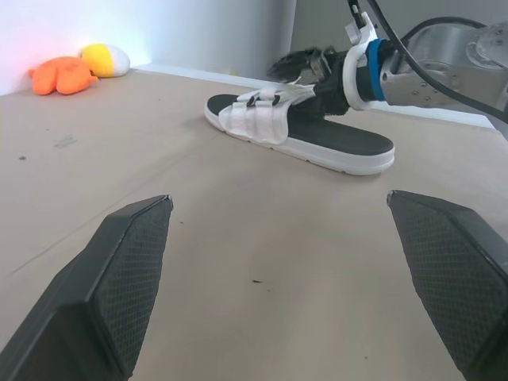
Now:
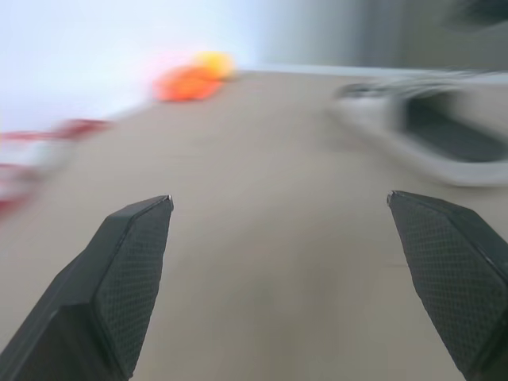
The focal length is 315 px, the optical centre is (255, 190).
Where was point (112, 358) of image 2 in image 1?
on the gripper
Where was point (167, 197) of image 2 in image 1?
on the gripper
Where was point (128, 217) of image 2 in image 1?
on the gripper
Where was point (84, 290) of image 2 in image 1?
on the gripper
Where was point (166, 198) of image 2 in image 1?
on the gripper
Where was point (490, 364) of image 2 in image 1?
on the gripper
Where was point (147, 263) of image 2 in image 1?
on the gripper
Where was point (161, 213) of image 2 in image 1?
on the gripper
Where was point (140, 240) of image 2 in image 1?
on the gripper
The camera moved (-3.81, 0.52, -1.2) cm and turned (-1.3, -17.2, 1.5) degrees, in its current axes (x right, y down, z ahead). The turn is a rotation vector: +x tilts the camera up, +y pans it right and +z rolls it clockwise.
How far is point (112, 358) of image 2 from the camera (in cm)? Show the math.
Same point in image 1: it moves with the camera, so can't triangulate
Depth by eye ≈ 6.2 cm
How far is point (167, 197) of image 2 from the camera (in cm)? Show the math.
Same point in image 1: it moves with the camera, so can't triangulate
Depth by eye ≈ 9.9 cm
